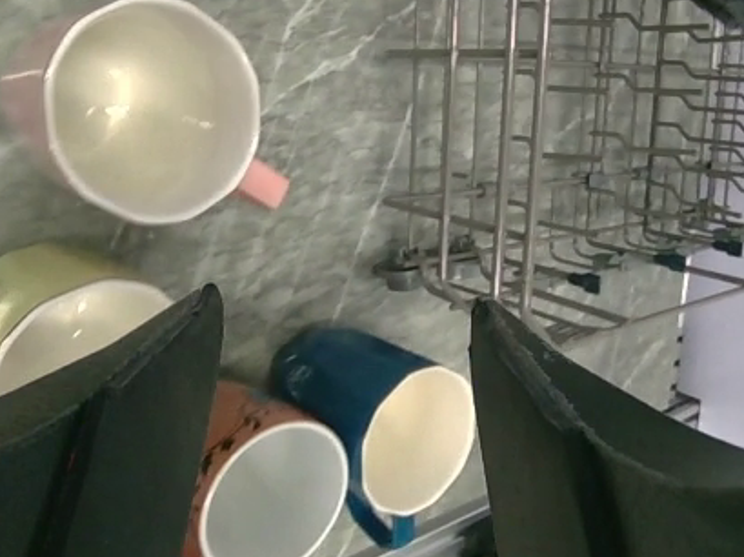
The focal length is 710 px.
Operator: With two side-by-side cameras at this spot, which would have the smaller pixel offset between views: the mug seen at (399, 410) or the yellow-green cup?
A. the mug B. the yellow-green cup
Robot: A
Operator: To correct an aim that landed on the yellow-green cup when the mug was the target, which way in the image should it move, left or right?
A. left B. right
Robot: B
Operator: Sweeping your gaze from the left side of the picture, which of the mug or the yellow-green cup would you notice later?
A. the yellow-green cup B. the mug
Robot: B
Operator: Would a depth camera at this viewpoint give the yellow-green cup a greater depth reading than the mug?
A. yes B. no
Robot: B
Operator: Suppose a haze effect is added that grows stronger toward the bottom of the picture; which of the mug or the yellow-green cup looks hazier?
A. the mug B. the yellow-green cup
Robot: A
